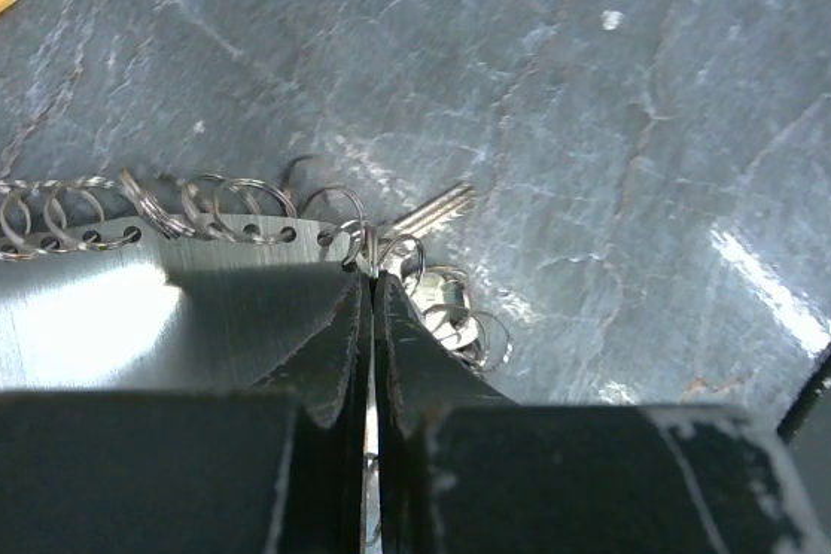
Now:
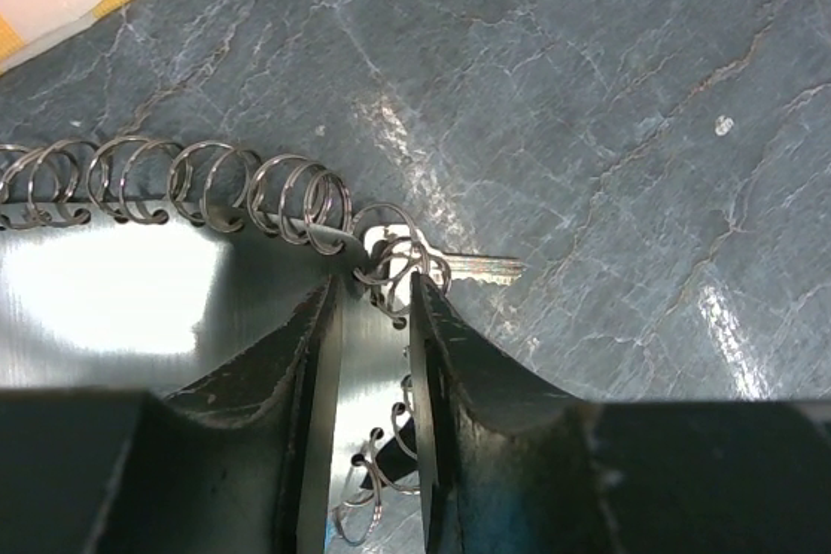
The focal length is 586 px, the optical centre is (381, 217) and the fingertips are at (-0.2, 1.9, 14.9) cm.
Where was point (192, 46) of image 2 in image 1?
[44, 77]
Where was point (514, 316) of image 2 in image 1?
[457, 262]
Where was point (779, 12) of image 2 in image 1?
out of view
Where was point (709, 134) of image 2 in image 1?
[599, 31]
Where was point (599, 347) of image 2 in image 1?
[556, 273]
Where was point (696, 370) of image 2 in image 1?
[664, 270]
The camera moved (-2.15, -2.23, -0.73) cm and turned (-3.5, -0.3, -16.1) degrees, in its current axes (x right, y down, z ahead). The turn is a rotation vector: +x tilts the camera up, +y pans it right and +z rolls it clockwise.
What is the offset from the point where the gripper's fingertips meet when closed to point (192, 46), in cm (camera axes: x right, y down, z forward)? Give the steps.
In image 1: (44, 77)
Lens distortion: small
Without the rotation = (44, 77) rotated by (3.5, 0.3, 16.1) degrees = (99, -50)
Shift in y = -50 - 46 = -96 px
Pixels from centre = -50 - 217 = -267 px
Depth = (focal length * move down - pixels from centre * move ahead) / shift = (586 * (-2.23) - (-267) * (-0.73)) / (-96) = (-1306.78 - 194.91) / (-96) = -1501.69 / (-96) = 15.6 cm
Right of the camera = (x - centre x) * depth / focal length = (192 - 381) * 15.6 / 586 = -5.0 cm
Down from the camera = (y - centre y) * depth / focal length = (46 - 217) * 15.6 / 586 = -4.6 cm
Offset = (right, down, depth) - fingertips = (-5.0, -4.6, 15.6) - (-0.2, 1.9, 14.9) = (-4.8, -6.5, 0.7) cm
Would closing now pinch that exact spot? no
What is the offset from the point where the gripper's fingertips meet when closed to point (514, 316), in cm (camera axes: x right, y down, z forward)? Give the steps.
In image 1: (457, 262)
Lens distortion: small
Without the rotation = (457, 262) rotated by (3.5, 0.3, 16.1) degrees = (449, 246)
Shift in y = 246 - 316 = -70 px
Pixels from centre = 246 - 217 = 29 px
Depth = (focal length * move down - pixels from centre * move ahead) / shift = (586 * (-2.23) - 29 * (-0.73)) / (-70) = (-1306.78 - (-21.17)) / (-70) = -1285.61 / (-70) = 18.4 cm
Right of the camera = (x - centre x) * depth / focal length = (514 - 381) * 18.4 / 586 = 4.2 cm
Down from the camera = (y - centre y) * depth / focal length = (316 - 217) * 18.4 / 586 = 3.1 cm
Offset = (right, down, depth) - fingertips = (4.2, 3.1, 18.4) - (-0.2, 1.9, 14.9) = (4.4, 1.2, 3.5) cm
Would closing now pinch that exact spot? no
